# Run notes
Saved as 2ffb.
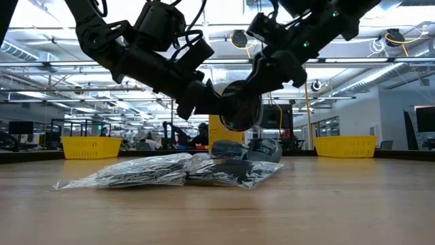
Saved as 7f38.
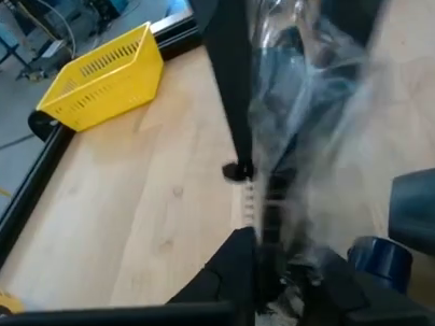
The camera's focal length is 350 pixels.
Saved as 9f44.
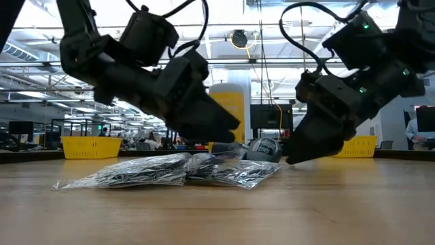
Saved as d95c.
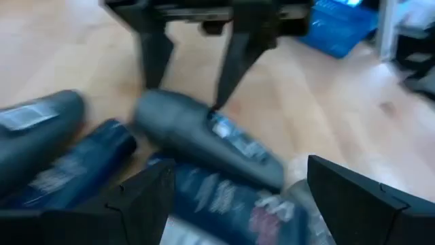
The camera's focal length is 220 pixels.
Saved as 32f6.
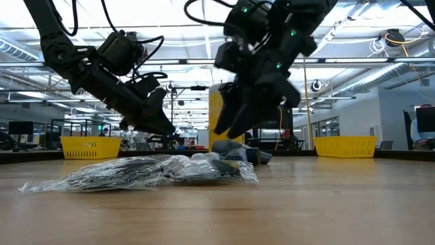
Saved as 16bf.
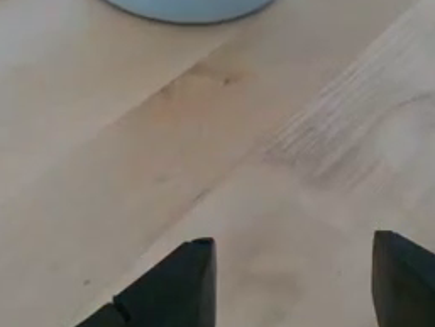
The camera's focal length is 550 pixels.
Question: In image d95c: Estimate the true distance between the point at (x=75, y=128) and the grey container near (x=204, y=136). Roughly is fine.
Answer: 91 mm

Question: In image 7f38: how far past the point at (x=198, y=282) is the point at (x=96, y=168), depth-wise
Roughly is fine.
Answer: 328 mm

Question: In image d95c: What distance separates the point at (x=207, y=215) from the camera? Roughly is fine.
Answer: 117 mm

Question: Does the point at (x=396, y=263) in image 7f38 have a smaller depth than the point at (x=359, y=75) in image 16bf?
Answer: Yep

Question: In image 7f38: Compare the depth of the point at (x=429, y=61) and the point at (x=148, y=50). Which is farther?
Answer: The point at (x=148, y=50)

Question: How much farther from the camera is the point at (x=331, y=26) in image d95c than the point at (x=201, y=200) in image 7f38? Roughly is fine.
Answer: 68 mm

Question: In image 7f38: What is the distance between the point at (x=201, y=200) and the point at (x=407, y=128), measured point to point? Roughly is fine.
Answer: 159 mm

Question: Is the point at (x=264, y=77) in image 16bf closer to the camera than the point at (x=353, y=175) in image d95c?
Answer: Nope

